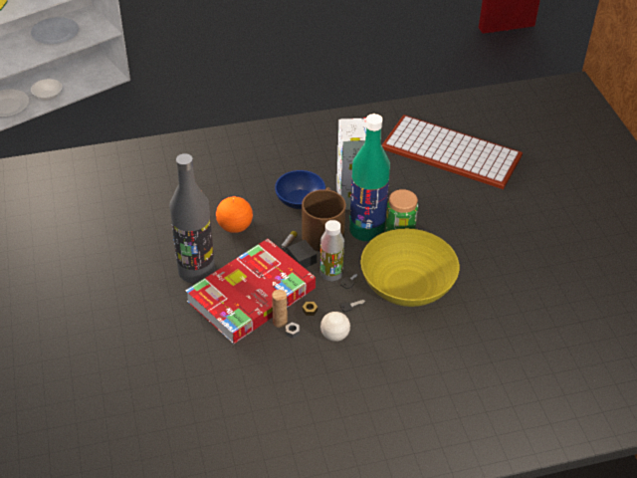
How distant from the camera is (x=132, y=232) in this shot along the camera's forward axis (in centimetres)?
212.7

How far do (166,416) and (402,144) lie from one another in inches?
34.73

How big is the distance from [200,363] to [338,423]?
0.291m

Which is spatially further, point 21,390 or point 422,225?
point 422,225

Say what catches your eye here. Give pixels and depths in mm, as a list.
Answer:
- bowl (297,187): 2222 mm
- keyboard (453,151): 2300 mm

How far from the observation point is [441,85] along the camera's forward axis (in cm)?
378.4

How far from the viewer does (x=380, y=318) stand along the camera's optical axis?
196.9 cm

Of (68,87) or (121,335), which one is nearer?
(121,335)

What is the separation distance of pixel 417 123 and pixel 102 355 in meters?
0.945

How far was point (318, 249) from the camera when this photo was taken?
2090 millimetres

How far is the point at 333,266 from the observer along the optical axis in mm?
2005

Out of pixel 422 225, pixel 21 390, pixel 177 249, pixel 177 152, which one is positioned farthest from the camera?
pixel 177 152

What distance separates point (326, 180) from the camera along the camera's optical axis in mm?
2250

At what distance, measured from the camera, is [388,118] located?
2411 millimetres

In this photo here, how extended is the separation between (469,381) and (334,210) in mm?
484

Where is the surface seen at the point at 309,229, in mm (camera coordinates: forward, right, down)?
(2063, -20, -20)

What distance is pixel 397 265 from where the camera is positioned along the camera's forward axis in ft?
6.757

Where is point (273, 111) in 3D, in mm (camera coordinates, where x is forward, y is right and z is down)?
(3661, -167, -470)
